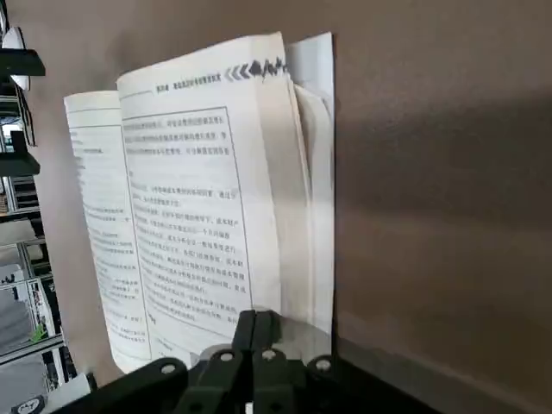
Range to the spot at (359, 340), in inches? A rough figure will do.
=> About 5 inches from the camera.
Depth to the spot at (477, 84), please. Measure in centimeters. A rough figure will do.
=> About 8 centimeters.
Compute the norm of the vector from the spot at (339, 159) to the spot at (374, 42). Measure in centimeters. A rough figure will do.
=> Around 4 centimeters.
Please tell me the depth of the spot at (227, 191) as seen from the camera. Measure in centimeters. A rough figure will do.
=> I'd say 15 centimeters.
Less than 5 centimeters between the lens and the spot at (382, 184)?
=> no
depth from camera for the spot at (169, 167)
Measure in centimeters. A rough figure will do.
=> The spot at (169, 167) sits about 18 centimeters away.
